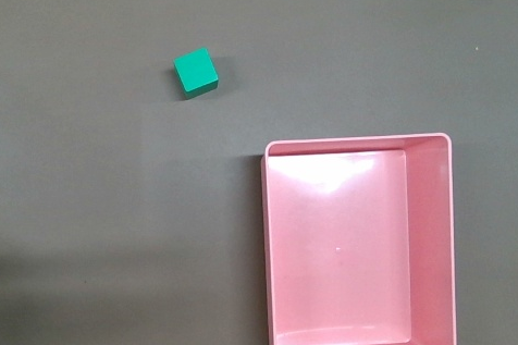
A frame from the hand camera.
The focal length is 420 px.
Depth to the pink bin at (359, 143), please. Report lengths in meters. Around 0.574 meters
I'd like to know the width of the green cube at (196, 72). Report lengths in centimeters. Around 5.3 centimeters
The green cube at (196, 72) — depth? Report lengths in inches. Around 23.1 inches
